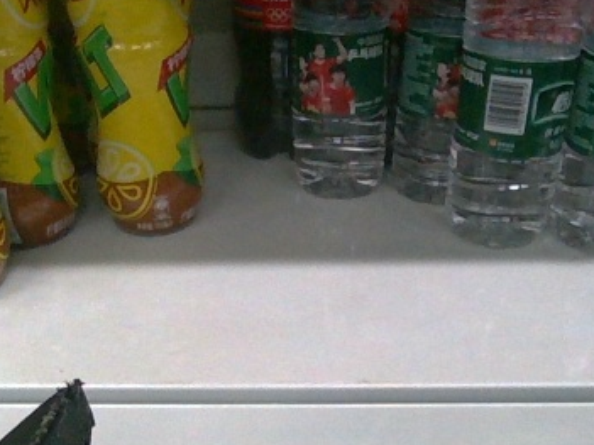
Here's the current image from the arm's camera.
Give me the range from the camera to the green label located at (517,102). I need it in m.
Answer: 0.368
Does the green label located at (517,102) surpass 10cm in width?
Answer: No.
